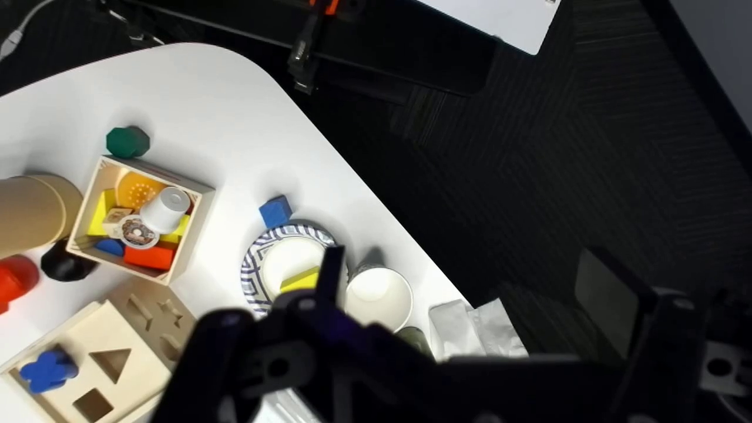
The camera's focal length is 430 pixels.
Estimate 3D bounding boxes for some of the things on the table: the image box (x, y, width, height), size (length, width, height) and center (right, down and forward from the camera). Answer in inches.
- green block: [106, 126, 44, 33], [1.6, 1.4, 1.8], [-13.0, -3.7, 22.9] in
- wooden box: [66, 156, 149, 129], [5.9, 5.8, 2.5], [-12.2, 0.3, 23.2] in
- blue block: [259, 196, 33, 33], [1.4, 1.3, 2.6], [-5.4, -0.1, 23.7] in

